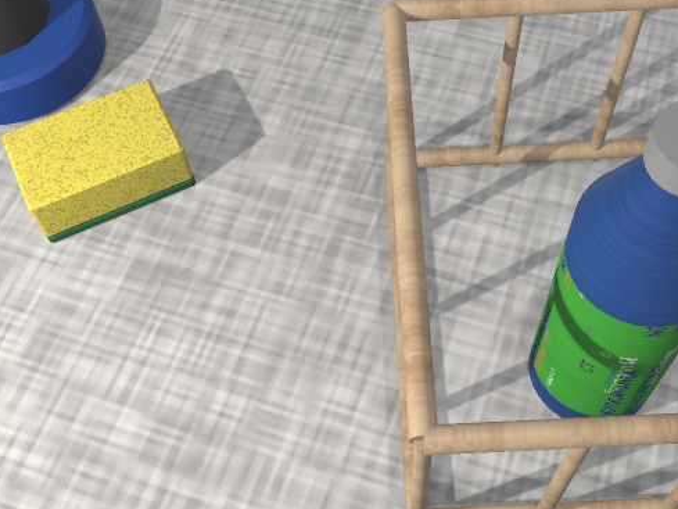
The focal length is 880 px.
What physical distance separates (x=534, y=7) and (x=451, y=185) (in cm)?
12.5

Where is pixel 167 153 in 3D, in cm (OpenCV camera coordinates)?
(-9.1, -5.3, 47.1)

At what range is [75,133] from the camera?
480mm

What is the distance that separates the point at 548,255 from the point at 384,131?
0.121 m

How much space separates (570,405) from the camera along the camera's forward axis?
404mm

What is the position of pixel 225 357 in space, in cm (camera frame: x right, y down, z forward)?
(-5.7, 5.2, 44.7)

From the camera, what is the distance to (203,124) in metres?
0.524

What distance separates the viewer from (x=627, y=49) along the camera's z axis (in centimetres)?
41.7

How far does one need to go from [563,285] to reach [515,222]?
13.5cm

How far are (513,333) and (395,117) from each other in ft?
0.466

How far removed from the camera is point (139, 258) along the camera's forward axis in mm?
479

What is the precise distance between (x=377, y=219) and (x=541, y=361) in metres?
0.127

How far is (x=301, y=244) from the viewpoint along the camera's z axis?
47.8 cm

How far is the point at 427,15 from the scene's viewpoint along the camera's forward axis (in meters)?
0.394

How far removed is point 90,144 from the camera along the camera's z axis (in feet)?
1.561

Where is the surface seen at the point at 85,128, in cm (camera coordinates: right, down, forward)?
(-13.6, -6.8, 48.2)

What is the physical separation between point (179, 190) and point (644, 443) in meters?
0.299

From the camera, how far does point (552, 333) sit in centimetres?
37.5
